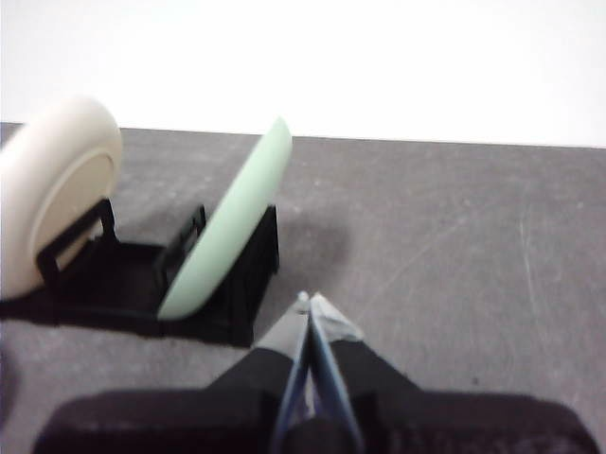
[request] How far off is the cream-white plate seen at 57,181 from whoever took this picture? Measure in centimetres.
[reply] 32.8 centimeters.
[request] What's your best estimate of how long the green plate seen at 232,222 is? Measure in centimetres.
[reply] Estimated 16.6 centimeters.
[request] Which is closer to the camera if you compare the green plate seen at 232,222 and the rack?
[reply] The green plate, by the look of it.
